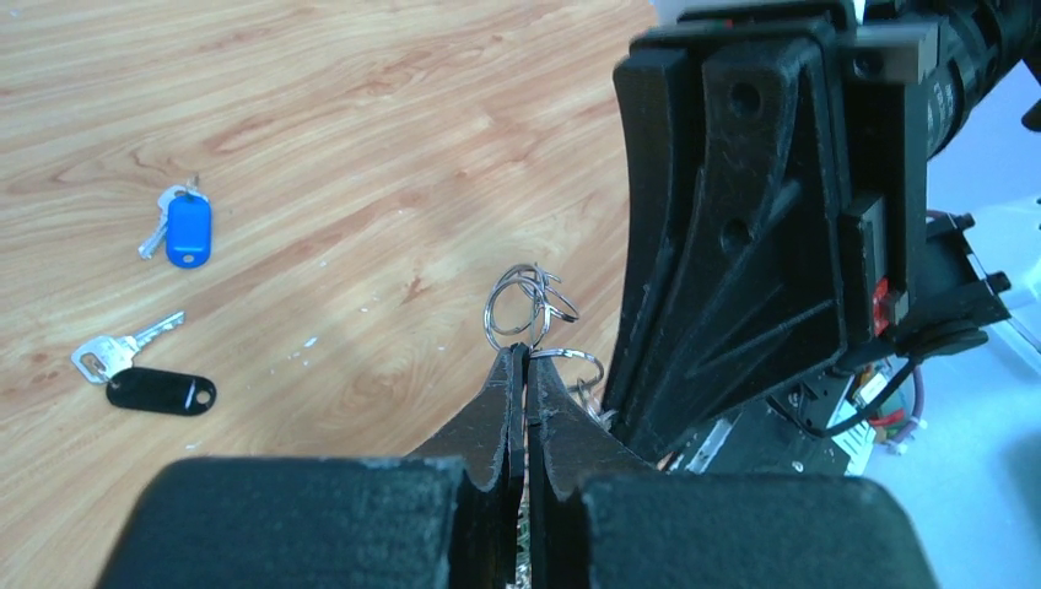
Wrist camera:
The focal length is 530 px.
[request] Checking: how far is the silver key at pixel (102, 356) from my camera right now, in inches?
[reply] approx. 10.6 in
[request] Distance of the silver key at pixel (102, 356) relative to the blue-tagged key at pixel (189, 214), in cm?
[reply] approx. 9.4 cm
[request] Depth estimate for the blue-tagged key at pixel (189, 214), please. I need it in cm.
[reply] approx. 31.6 cm
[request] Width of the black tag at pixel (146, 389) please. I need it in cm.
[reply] approx. 2.1 cm
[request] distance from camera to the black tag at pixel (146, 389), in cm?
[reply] approx. 26.8 cm
